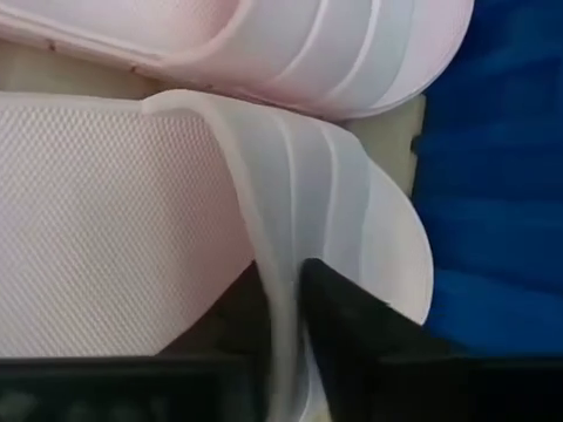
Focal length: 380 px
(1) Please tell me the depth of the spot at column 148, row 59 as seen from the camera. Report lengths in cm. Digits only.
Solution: 10.4
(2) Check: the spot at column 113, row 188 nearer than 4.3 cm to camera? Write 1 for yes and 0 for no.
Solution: 0
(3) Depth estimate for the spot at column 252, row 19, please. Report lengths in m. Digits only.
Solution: 0.103
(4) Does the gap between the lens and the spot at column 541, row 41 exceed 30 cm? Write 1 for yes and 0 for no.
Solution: 0
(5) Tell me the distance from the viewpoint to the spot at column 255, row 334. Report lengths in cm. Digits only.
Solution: 6.5
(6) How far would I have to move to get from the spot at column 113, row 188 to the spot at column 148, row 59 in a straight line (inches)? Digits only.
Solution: 1.5
